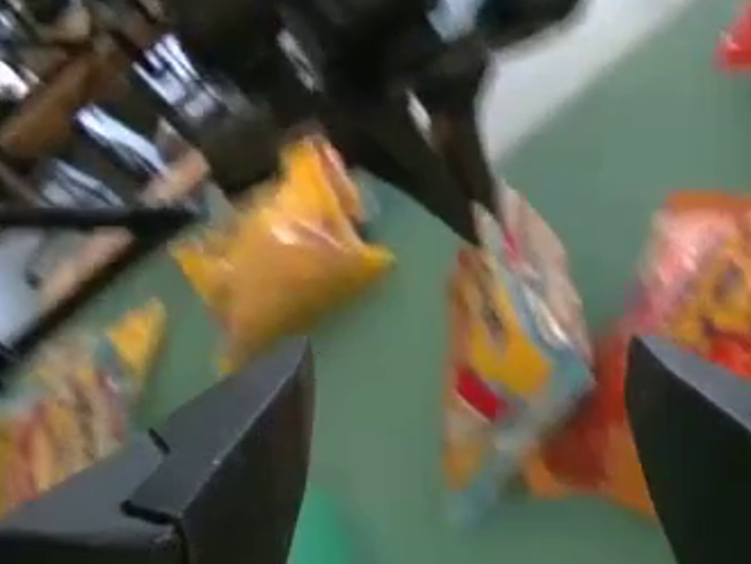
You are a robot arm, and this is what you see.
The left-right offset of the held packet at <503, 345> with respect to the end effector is 0.020 meters to the right.
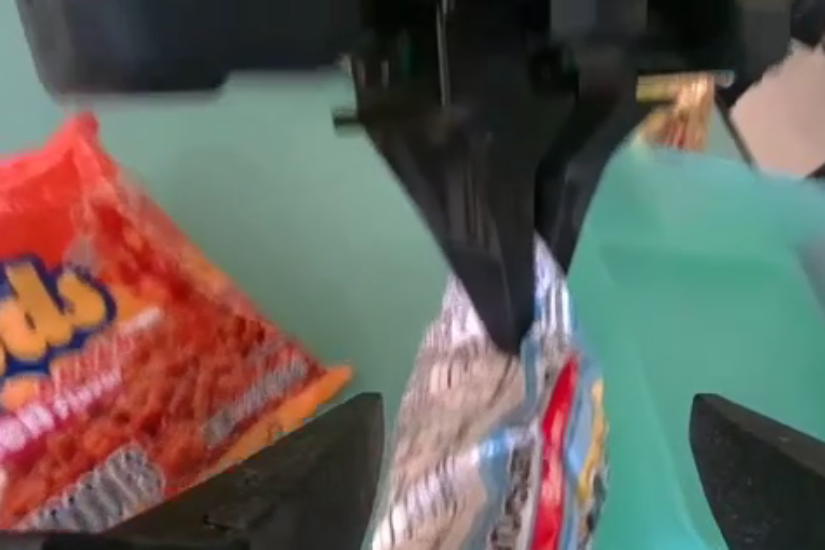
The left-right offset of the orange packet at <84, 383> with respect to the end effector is 0.113 meters to the left.
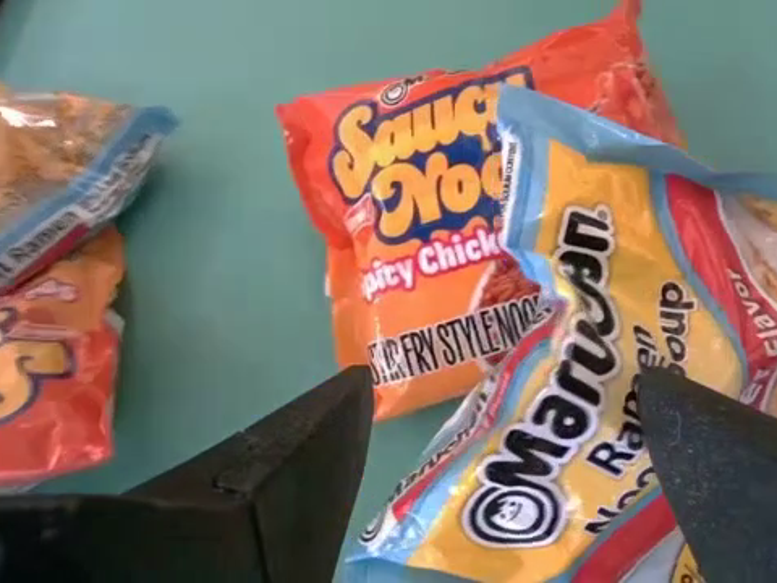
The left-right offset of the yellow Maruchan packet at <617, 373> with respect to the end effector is 0.025 meters to the right.
